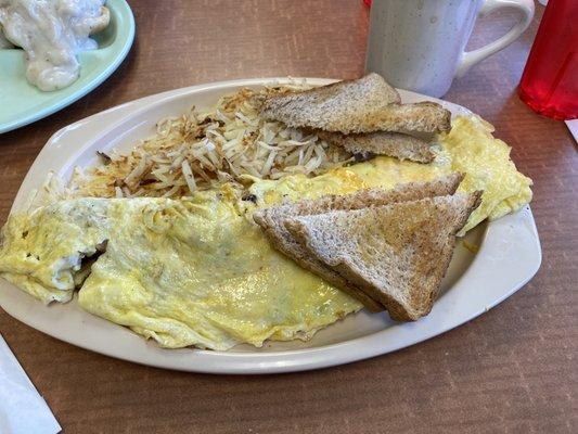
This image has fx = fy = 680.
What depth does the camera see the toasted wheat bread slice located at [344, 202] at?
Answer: 16.2 inches.
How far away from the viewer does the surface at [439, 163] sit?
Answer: 17.6 inches.
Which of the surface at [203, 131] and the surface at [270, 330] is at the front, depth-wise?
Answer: The surface at [270, 330].
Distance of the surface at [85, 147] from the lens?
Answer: 18.6 inches.
